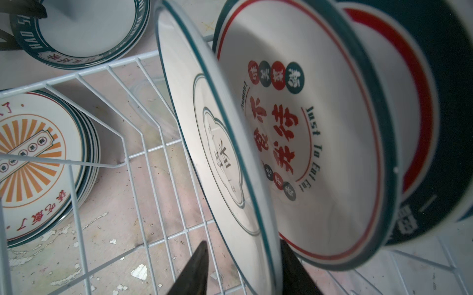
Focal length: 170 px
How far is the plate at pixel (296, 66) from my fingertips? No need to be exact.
Approximately 108 mm

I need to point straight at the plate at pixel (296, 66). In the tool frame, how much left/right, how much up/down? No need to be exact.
Right: 36 mm, up: 87 mm

